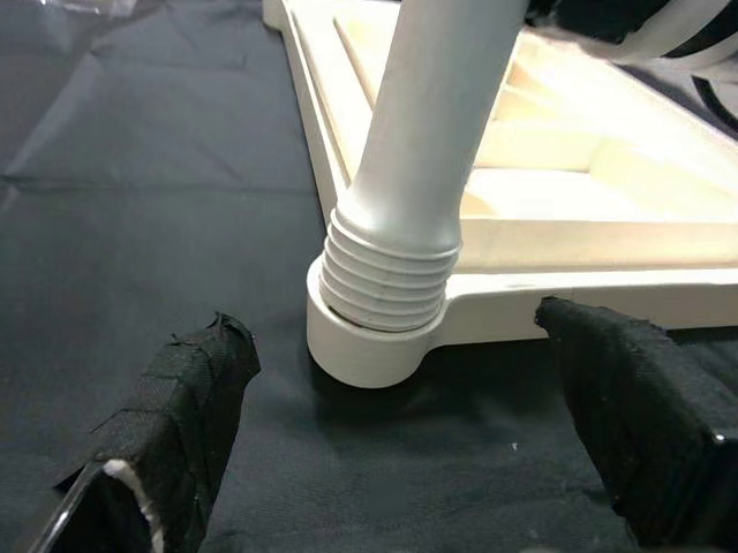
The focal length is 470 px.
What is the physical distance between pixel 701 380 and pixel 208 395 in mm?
74

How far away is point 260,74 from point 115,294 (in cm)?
28.2

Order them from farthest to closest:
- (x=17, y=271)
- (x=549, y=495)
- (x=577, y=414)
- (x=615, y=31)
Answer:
(x=17, y=271) > (x=549, y=495) > (x=615, y=31) > (x=577, y=414)

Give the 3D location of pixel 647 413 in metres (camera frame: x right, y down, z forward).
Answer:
(0.040, 0.020, 0.069)

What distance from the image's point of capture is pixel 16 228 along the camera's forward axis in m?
0.233

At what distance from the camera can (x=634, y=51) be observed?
0.142m

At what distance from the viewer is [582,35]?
0.432 feet

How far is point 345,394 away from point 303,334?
0.035 m

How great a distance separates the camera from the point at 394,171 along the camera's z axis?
13.9 cm

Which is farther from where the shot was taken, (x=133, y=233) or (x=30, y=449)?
(x=133, y=233)

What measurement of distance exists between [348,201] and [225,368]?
0.081 meters

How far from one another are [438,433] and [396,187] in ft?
0.329

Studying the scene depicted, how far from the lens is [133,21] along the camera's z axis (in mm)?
470

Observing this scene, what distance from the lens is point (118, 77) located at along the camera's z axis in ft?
1.225

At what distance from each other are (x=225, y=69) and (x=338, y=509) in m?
0.387

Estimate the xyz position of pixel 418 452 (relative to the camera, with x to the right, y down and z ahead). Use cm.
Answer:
(1.7, 6.6, 17.8)

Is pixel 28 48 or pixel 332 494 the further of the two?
pixel 28 48

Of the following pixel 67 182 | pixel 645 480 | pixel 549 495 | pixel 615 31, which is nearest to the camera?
pixel 645 480

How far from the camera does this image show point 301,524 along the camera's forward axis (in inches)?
6.02

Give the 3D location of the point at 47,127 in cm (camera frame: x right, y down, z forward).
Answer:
(-21.3, -9.8, 30.5)

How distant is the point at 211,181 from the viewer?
0.288m

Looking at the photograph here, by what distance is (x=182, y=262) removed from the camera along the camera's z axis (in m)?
0.233
